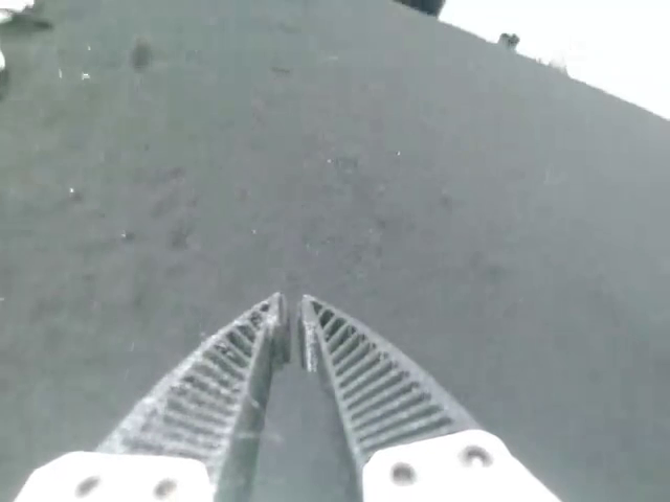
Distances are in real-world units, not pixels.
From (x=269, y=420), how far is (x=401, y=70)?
25.5cm

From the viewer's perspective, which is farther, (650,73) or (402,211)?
(650,73)

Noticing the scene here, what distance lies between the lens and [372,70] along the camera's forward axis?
0.327 m

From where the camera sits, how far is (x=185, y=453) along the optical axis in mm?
82

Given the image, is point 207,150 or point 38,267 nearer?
point 38,267

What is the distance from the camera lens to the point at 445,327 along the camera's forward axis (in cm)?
22.8

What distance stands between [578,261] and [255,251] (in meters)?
0.184

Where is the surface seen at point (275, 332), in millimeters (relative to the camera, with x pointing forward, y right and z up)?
(121, -14, -22)

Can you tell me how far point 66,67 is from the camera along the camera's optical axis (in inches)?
10.18

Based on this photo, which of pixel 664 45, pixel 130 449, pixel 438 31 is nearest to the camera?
pixel 130 449

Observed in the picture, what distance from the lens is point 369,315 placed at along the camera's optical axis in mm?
221

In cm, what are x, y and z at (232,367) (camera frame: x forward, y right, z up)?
(10.3, -2.1, -2.7)

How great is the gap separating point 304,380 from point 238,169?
115 mm

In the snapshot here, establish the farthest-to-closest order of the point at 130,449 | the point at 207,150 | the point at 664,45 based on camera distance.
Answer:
the point at 664,45 > the point at 207,150 > the point at 130,449

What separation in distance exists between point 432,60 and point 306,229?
0.195 m

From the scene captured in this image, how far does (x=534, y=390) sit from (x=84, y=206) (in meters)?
0.222

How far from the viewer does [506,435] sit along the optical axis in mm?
206

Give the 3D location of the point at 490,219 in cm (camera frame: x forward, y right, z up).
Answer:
(27.5, 9.3, 1.5)

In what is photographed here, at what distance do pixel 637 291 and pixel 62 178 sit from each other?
0.308 meters

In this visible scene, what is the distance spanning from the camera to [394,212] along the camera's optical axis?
0.853 feet

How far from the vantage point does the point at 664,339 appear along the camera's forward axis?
10.12 inches

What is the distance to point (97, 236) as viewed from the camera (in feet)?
0.684

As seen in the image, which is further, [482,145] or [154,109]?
[482,145]
